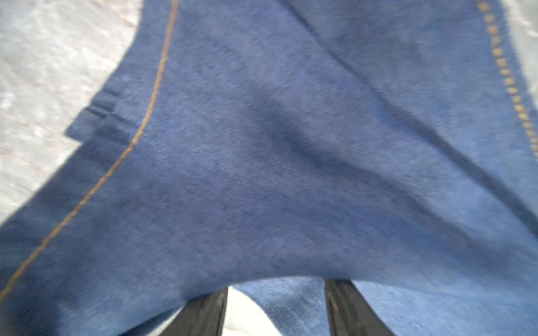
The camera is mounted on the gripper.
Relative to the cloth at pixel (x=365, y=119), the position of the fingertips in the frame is lower.
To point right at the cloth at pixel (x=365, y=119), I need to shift 44 mm right and 66 mm up.
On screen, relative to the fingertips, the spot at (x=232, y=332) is lower.
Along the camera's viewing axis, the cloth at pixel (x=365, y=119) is 87 mm out.
